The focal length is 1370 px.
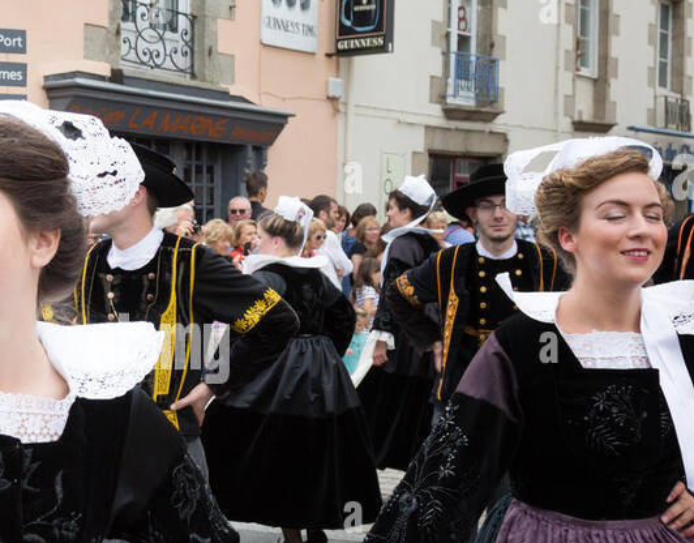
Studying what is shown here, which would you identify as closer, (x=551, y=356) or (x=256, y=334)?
(x=551, y=356)

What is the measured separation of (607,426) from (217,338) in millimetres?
2351

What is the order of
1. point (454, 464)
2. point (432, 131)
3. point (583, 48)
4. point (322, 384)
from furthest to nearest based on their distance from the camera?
point (583, 48) > point (432, 131) > point (322, 384) > point (454, 464)

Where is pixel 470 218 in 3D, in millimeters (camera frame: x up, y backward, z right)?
(249, -6906, 589)

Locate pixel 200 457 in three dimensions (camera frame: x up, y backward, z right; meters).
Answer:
(-0.64, -4.72, -0.50)

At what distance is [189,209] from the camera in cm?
646

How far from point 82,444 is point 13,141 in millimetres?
489

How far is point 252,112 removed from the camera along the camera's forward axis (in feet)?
48.3

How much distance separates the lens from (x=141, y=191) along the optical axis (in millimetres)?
4617

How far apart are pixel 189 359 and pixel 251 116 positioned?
10050 millimetres

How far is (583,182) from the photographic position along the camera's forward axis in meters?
3.16

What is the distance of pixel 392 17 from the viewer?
52.1ft

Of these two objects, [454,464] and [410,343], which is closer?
[454,464]

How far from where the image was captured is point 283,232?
7396 mm

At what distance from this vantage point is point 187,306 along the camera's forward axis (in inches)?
193

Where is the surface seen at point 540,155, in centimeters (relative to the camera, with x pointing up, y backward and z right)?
(29, -365, 49)

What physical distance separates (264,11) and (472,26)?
4673mm

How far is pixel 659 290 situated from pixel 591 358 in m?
0.27

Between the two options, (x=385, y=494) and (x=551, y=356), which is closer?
(x=551, y=356)

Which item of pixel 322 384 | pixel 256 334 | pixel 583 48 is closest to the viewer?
pixel 256 334

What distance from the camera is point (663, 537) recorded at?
2964 mm

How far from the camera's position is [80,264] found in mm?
2383

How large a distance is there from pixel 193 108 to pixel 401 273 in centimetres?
613
